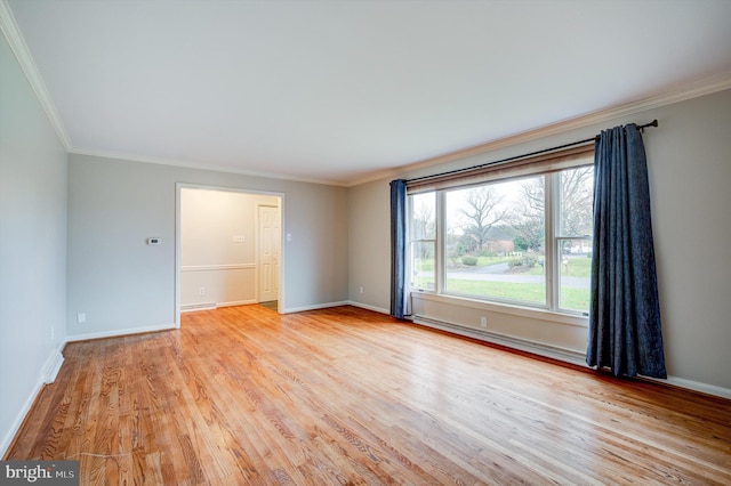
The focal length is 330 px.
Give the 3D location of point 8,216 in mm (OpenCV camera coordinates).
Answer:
(-2256, -170, 2055)

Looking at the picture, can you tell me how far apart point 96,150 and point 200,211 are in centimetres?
221

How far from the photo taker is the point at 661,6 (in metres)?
1.77

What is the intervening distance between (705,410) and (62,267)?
646cm

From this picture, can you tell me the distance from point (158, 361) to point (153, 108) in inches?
104

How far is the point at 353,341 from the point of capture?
423cm

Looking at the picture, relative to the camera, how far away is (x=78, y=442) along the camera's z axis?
2.08 meters

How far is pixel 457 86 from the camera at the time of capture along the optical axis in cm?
264

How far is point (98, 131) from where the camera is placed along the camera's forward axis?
366cm

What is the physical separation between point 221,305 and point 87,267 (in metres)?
2.57

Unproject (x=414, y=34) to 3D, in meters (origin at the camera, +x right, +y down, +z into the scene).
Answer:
(0.30, -1.28, 1.99)

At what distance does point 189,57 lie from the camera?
2.22 m

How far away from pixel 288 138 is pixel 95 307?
347 centimetres

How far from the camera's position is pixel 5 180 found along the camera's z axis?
199 centimetres

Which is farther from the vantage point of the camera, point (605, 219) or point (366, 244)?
point (366, 244)

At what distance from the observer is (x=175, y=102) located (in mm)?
2900

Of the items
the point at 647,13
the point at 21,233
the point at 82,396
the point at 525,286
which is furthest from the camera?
the point at 525,286

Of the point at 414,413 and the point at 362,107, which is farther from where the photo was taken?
the point at 362,107

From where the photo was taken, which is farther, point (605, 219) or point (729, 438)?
point (605, 219)

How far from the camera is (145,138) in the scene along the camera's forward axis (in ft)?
12.8

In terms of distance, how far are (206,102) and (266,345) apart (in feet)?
9.31

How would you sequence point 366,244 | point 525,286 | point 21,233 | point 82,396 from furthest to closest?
point 366,244 > point 525,286 > point 82,396 > point 21,233

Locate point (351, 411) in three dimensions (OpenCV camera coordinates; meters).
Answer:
(-0.11, 1.29, 2.48)
